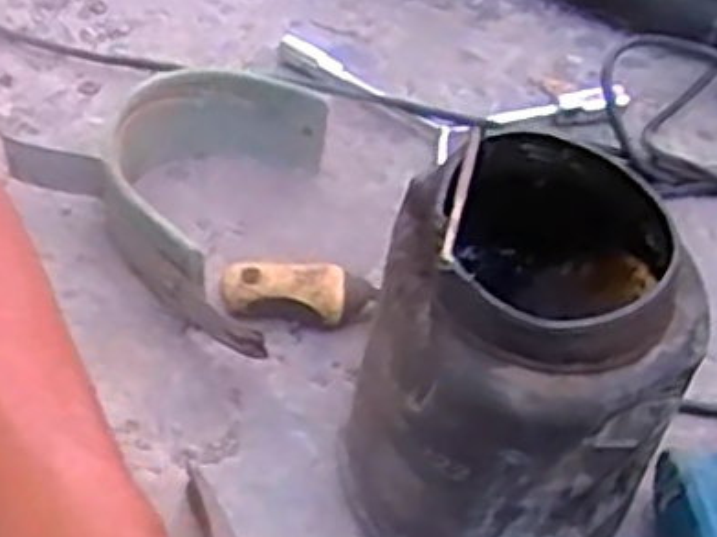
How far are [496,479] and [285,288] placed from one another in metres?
0.20

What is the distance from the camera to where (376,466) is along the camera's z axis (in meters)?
0.53

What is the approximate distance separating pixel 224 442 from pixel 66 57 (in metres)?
0.34

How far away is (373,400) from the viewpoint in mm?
520

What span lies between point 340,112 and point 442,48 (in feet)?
0.40

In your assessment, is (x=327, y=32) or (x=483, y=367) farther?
(x=327, y=32)

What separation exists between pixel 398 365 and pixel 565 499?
0.09 metres

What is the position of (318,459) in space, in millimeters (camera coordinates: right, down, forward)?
(-21, 96, 595)

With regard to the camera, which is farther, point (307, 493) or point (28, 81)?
point (28, 81)

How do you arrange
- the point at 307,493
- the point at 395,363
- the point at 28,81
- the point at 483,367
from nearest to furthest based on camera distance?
the point at 483,367
the point at 395,363
the point at 307,493
the point at 28,81

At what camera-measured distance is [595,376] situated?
17.63 inches

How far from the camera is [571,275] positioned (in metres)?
0.54

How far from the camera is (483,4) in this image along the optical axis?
0.92 m

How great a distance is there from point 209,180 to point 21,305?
1.379ft

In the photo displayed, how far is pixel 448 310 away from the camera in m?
0.46

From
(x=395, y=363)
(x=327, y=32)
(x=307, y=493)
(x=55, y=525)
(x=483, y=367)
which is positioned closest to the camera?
(x=55, y=525)

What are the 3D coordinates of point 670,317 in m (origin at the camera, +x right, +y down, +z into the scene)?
(0.118, 0.019, 0.457)

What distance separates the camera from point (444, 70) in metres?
0.84

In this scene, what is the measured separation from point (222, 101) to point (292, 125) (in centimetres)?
4.7

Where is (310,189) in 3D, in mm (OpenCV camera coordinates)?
(-30, -50, 737)

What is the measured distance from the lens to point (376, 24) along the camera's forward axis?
88.5cm

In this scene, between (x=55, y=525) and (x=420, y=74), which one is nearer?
(x=55, y=525)

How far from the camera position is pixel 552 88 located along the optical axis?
842 mm
